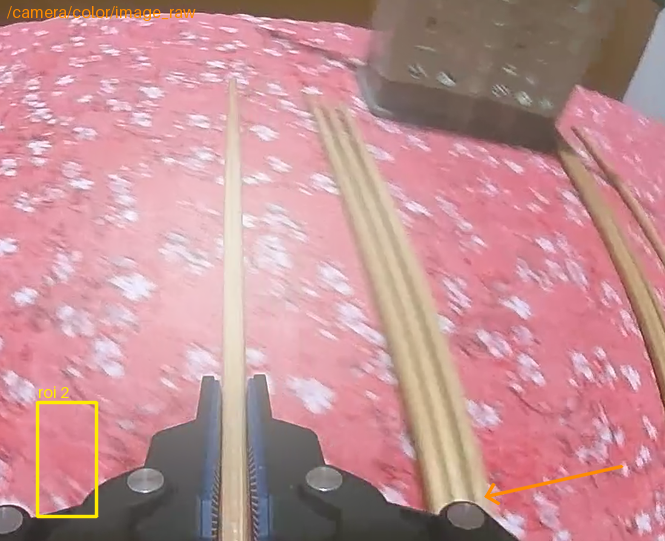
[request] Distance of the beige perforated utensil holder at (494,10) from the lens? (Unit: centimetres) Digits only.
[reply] 20.1
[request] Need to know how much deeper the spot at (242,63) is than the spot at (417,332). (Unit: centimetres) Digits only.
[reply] 10.2
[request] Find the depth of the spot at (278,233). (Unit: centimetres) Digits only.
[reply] 17.4
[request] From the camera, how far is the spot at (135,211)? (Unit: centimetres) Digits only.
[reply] 16.5
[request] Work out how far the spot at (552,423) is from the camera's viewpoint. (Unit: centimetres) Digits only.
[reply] 14.8
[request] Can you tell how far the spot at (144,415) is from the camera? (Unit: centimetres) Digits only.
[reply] 11.8
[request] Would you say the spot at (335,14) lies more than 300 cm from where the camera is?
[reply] no
